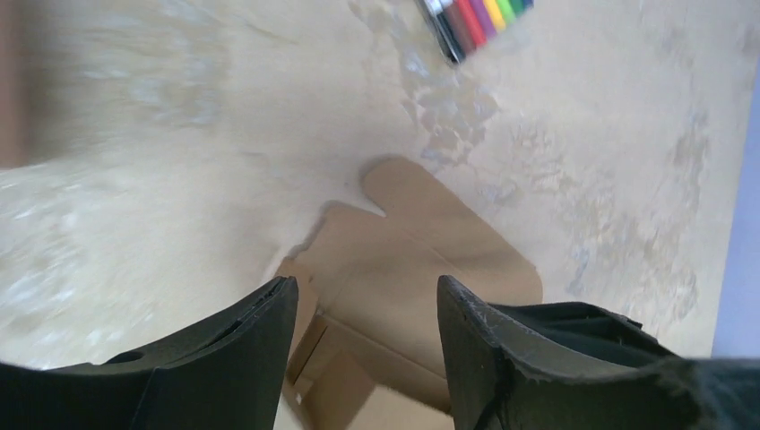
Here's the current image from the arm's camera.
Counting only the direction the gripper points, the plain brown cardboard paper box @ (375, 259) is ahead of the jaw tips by 10.4 cm.
